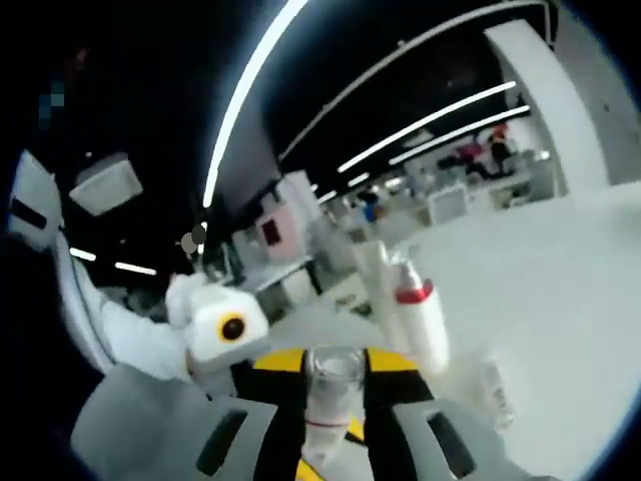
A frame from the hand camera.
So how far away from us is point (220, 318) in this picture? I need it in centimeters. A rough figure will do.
~14 centimeters.
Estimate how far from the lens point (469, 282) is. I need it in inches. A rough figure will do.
~16 inches.
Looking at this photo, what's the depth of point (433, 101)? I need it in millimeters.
~2877 millimeters.
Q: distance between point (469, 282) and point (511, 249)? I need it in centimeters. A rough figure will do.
~19 centimeters.
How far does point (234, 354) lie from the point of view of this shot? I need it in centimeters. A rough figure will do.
~15 centimeters.
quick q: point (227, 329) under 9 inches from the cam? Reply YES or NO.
YES.
